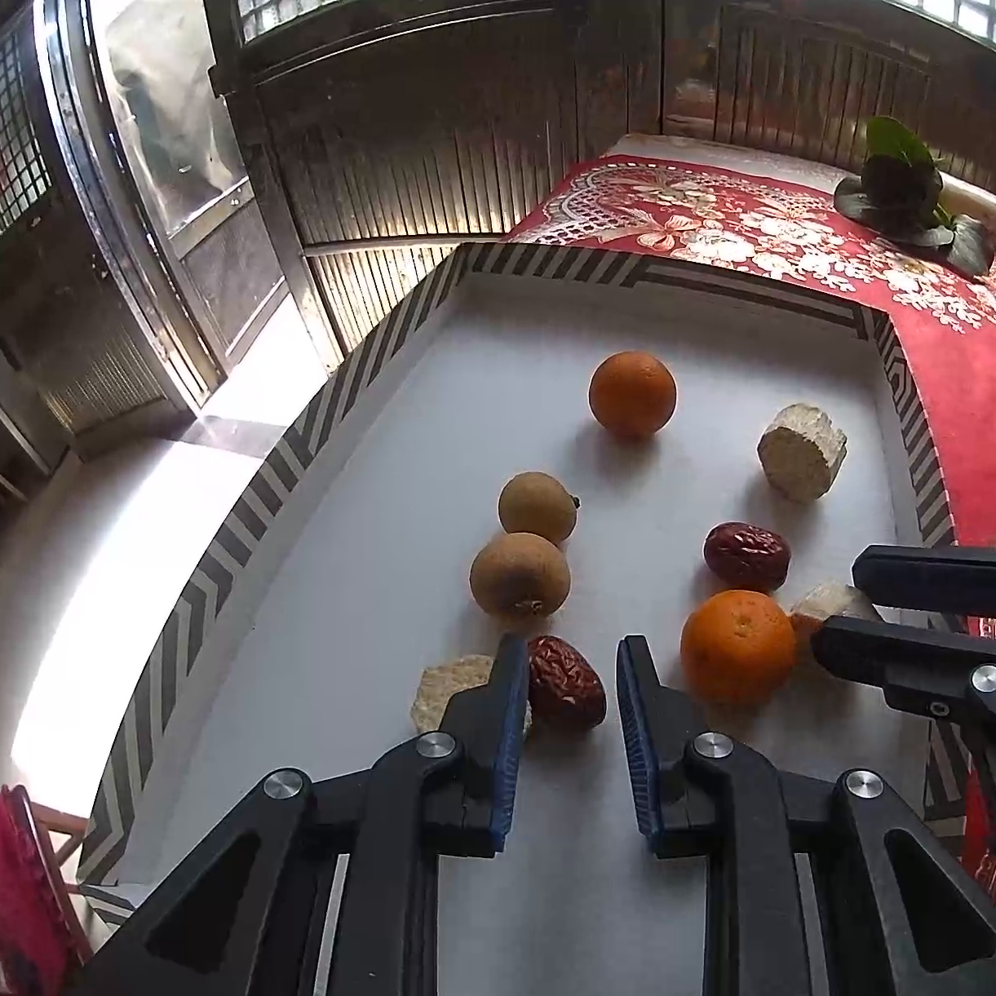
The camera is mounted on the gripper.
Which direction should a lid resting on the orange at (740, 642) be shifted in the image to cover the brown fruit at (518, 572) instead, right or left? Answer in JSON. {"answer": "left"}
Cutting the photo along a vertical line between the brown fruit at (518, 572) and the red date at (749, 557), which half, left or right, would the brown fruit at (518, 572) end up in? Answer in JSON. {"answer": "left"}
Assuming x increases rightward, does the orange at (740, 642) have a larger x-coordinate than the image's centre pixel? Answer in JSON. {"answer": "yes"}
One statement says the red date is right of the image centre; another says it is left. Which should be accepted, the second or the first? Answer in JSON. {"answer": "the first"}
